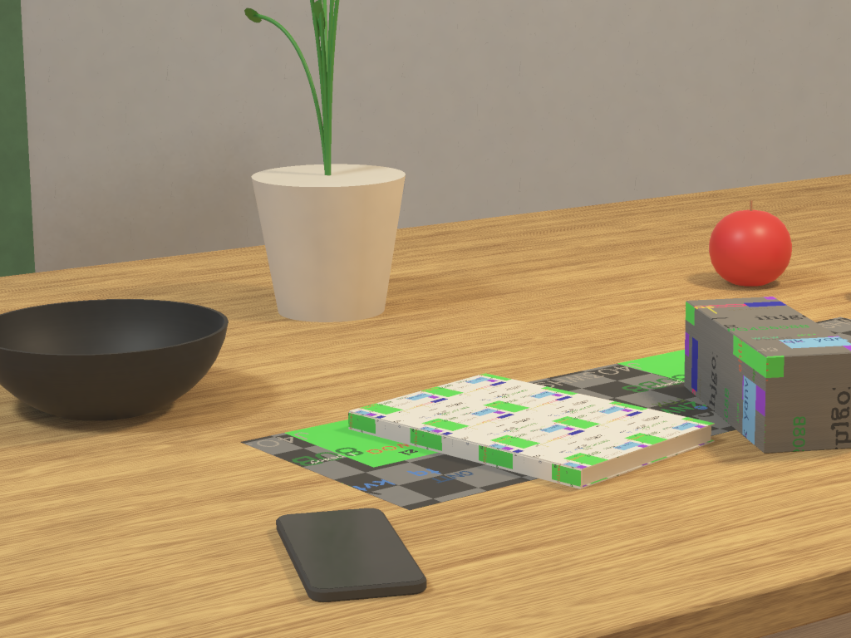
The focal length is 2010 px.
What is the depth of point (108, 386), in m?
1.49
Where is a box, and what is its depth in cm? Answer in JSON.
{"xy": [769, 373], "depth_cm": 142.1}
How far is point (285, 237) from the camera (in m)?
1.85
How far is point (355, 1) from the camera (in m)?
4.29
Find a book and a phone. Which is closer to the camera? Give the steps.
Book: pixel (533, 429), depth ≈ 145.2 cm
Phone: pixel (349, 555), depth ≈ 120.7 cm
Compare the depths: 120.7 < 145.2
Closer: phone
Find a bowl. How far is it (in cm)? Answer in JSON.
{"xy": [107, 374], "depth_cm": 148.0}
